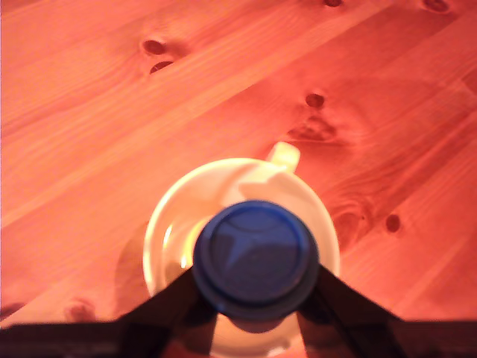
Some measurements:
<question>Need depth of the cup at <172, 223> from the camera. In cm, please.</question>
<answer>about 14.9 cm</answer>
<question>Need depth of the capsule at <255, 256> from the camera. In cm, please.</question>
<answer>about 8.9 cm</answer>
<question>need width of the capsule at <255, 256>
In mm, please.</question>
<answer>about 34 mm</answer>
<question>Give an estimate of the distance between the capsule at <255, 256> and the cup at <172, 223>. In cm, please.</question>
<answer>about 6.9 cm</answer>
